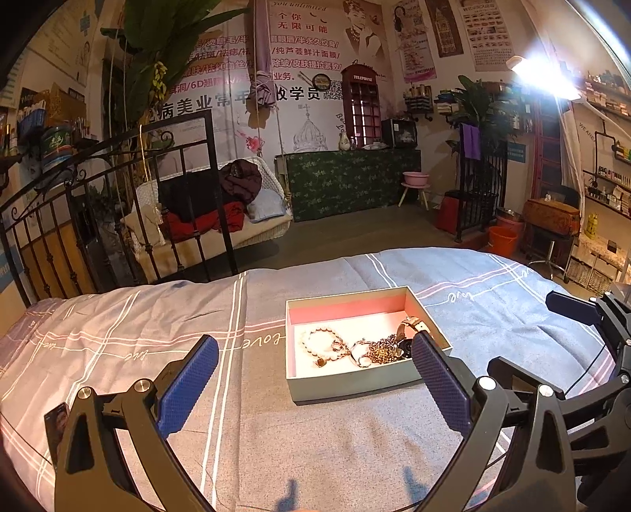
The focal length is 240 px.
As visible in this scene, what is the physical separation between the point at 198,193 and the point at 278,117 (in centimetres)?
158.7

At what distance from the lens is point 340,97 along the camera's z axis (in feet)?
8.512

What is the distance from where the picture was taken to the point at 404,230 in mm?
2160

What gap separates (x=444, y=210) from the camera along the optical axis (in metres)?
1.989

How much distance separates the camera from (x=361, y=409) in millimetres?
239

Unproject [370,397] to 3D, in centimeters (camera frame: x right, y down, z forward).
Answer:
(6.6, 15.8, 25.4)

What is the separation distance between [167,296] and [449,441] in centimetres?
60.3

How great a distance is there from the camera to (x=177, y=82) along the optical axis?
1719mm

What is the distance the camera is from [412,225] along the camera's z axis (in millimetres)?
2275

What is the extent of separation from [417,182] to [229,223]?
88.73 inches

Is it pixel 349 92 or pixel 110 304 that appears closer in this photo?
pixel 110 304

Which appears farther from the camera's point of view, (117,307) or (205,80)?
(205,80)

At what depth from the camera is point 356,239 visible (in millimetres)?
2060

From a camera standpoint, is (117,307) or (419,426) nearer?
(419,426)

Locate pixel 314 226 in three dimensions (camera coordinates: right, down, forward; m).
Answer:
(-0.007, -0.394, 2.438)

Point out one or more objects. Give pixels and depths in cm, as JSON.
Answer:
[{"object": "box", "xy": [355, 384], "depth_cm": 25.1}, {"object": "bedsheet", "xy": [316, 441], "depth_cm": 20.7}]

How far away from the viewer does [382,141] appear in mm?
2934

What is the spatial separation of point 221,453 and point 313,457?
0.104 m
